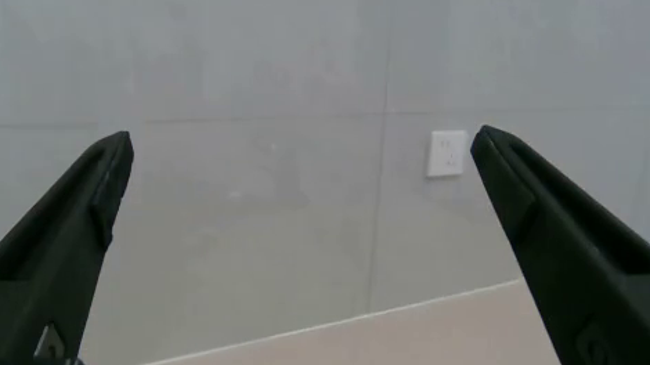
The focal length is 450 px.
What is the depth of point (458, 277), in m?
1.01
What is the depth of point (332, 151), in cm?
80.1
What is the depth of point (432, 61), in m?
0.84
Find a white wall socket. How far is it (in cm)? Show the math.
Location: (447, 154)
Edge pixels: (446, 130), (446, 176)
Span in pixels = 176 - 130 = 46 px
Actual span ≈ 9.5 cm
Distance = focal length · actual span / span in pixels = 450 · 9.5 / 46 = 92.9 cm
